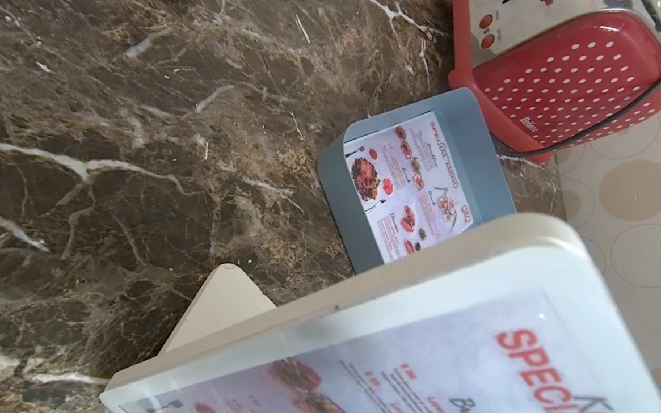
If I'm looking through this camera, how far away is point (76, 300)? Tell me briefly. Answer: About 19 cm from the camera.
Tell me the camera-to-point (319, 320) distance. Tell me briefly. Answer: 10 cm or so.
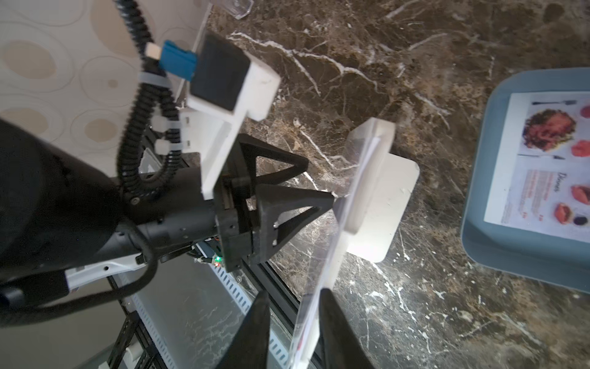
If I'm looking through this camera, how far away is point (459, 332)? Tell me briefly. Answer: About 27 cm from the camera.
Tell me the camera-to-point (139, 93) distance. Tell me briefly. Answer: 11 cm or so.
